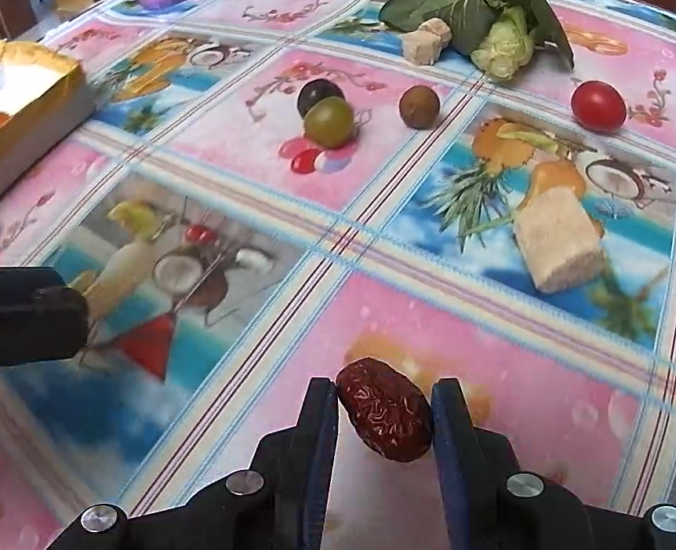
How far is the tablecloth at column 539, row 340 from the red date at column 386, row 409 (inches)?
3.2
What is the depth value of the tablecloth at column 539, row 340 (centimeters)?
16.7
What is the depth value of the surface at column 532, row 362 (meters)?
0.162
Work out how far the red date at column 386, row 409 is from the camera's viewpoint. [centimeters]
11.5
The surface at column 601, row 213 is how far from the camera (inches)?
8.0
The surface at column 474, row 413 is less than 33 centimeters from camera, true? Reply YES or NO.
YES
